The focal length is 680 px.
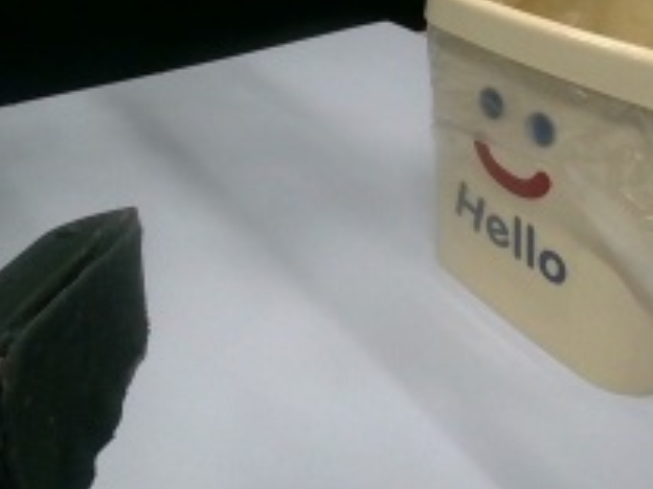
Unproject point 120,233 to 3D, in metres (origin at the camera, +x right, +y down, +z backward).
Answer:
(-0.026, -0.001, -0.089)

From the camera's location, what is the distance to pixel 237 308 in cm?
34.8

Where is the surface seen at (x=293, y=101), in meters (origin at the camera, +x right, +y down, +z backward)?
(-0.026, -0.115, -0.545)

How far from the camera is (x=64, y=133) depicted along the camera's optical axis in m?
0.520

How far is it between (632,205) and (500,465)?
0.111m

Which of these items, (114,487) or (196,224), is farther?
(196,224)

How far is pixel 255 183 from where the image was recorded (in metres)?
0.447

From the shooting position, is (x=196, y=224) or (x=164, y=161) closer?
(x=196, y=224)

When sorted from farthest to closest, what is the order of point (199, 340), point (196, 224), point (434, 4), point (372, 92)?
point (372, 92), point (196, 224), point (199, 340), point (434, 4)

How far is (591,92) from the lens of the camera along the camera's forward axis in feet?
0.766

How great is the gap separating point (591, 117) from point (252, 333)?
183 millimetres

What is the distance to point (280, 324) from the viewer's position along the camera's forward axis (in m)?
0.337

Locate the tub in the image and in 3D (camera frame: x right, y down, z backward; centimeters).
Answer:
(629, 311), at (11.9, 2.6, -26.5)

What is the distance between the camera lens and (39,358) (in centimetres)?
7.1

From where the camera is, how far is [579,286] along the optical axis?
27.7 centimetres

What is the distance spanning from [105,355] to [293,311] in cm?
26.0

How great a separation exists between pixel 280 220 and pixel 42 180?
0.175 meters

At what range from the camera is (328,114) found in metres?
0.525
